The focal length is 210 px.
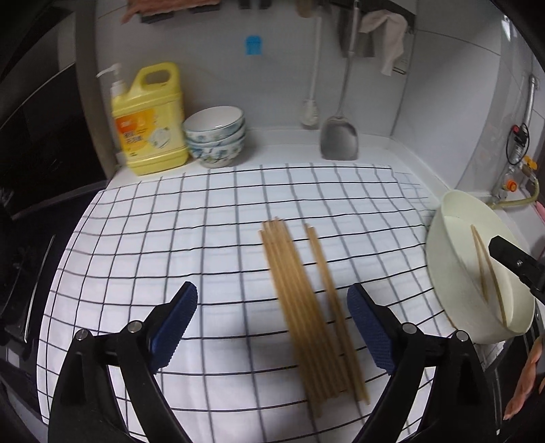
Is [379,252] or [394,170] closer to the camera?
[379,252]

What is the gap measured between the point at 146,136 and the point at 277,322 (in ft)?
1.227

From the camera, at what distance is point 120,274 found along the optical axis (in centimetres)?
21.9

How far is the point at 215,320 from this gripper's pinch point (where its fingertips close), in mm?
109

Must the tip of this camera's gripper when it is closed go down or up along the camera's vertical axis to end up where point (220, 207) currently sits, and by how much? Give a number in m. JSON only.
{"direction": "up", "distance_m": 0.067}

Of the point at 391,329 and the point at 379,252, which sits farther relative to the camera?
the point at 379,252

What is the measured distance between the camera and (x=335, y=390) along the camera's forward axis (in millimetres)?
150

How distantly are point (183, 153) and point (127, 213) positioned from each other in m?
0.161

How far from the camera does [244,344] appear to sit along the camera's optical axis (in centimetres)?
18.4

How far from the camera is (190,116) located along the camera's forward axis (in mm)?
348

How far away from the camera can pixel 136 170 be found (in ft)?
1.157

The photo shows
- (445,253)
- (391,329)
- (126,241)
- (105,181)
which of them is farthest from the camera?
(105,181)

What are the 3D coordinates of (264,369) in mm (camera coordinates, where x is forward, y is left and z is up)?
(167, 8, -135)

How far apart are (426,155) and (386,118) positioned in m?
0.157

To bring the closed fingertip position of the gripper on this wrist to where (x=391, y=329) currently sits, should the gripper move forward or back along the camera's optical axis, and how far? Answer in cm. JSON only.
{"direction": "back", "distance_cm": 6.3}

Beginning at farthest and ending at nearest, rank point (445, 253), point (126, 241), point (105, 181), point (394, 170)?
point (394, 170)
point (105, 181)
point (126, 241)
point (445, 253)

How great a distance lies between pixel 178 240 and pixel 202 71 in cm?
33.6

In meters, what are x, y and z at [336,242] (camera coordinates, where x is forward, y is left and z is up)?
(0.277, -0.087, -0.020)

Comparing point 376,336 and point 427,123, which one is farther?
point 427,123

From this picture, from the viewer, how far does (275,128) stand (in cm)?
44.5

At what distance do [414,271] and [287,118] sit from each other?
405mm

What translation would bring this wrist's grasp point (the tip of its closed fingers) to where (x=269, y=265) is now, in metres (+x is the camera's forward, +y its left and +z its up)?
(0.117, 0.003, -0.010)

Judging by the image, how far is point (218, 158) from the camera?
356mm

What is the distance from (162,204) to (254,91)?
11.65 inches

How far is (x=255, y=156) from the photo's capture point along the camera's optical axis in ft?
1.400

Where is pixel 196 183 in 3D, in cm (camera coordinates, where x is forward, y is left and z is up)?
(33.5, 13.0, 7.5)

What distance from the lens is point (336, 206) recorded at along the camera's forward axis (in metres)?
0.328
